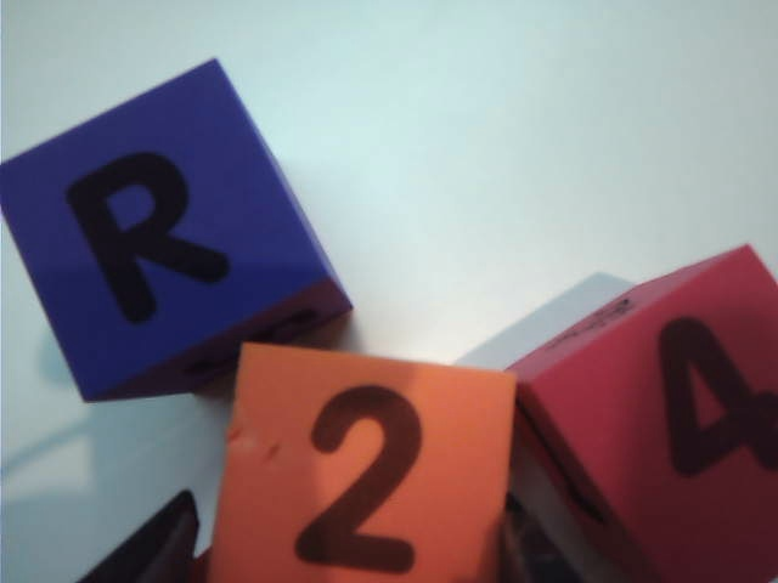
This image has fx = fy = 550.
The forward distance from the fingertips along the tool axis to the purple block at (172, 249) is 30 millimeters.
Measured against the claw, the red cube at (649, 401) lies right.
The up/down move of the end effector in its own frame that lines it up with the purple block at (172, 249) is 36 millimeters up.
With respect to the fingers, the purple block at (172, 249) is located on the left.
